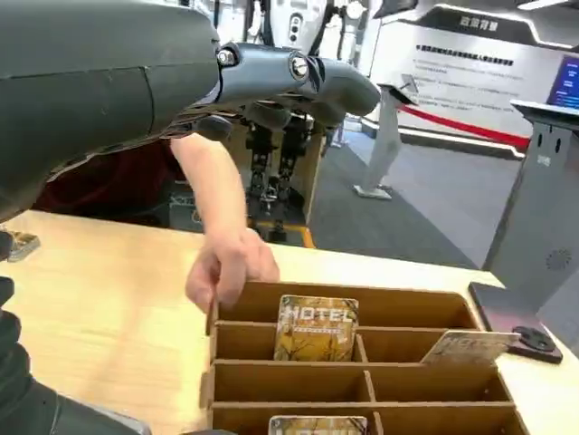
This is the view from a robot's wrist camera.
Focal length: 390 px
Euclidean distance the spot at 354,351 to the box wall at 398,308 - 5.9 centimetres.
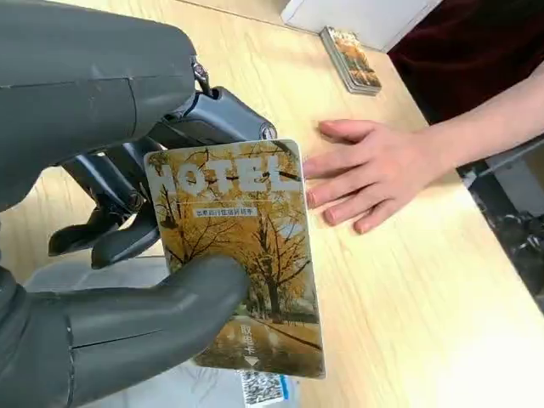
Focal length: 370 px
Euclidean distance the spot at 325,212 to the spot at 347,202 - 1.8 centimetres.
